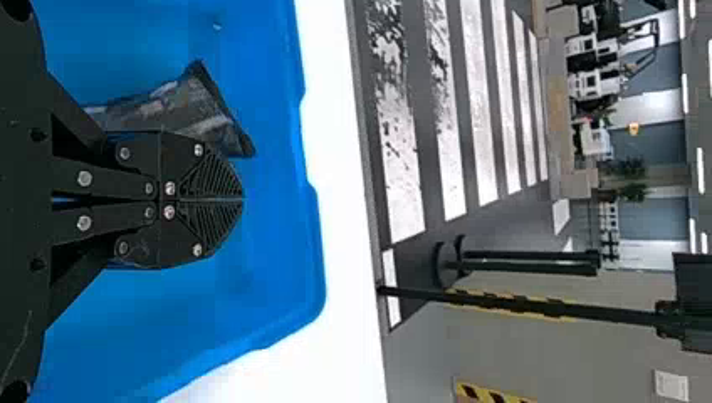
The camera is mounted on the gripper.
Depth-wise, point <96, 356> or point <513, 219>: which comes first? Reply in plain English. Of point <513, 219> and point <96, 356>, the one nearer the lens is point <96, 356>.
Determine whether point <204, 382> or point <692, 368> is closer to the camera. Reply in plain English. From the camera's viewpoint, the closer of point <204, 382> and point <692, 368> is point <204, 382>.
Say whether point <326, 54> is located less than 0.28 m from the camera that shot this. Nope
At what distance from the camera does point <444, 155> appear? Reply in plain English. The distance from the camera to point <444, 155> is 2.60 m.
Report the depth value at point <472, 143>. Reply in plain English. In this image, the depth of point <472, 143> is roughly 3.07 m.
